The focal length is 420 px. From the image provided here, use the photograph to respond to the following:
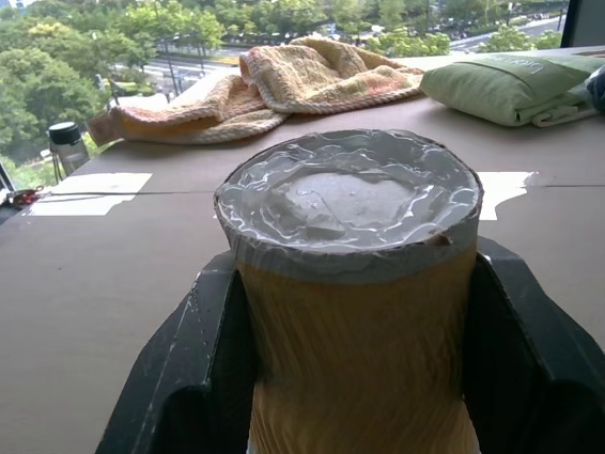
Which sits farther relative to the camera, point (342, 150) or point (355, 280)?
point (342, 150)

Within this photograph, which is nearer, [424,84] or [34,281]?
[34,281]

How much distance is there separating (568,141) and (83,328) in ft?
1.061

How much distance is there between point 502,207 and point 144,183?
0.822 ft

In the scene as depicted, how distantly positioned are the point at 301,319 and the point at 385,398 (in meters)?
0.021

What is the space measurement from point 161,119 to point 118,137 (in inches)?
1.63

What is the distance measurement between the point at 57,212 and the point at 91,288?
11.6cm

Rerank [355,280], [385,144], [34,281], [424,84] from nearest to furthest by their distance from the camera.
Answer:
[355,280]
[385,144]
[34,281]
[424,84]

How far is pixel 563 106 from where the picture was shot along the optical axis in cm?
30.9

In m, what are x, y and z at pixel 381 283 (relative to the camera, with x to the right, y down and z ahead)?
(0.012, 0.008, 0.063)

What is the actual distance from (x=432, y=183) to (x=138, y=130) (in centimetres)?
33.3

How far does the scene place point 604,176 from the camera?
24.5 cm

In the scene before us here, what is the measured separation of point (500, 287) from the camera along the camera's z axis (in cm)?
6.8

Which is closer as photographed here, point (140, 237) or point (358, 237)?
point (358, 237)

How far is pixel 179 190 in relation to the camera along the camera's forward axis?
0.310 m

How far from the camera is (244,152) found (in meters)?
0.356

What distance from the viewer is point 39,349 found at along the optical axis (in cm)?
17.5

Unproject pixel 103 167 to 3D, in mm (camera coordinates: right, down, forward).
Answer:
(-167, -50, 355)

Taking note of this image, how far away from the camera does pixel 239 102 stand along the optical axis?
0.415 meters

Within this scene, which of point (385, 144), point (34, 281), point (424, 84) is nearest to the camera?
point (385, 144)

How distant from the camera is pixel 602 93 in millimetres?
306

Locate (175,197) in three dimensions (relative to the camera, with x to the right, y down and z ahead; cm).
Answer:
(-8.9, -2.1, 30.0)

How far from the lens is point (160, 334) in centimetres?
6.8
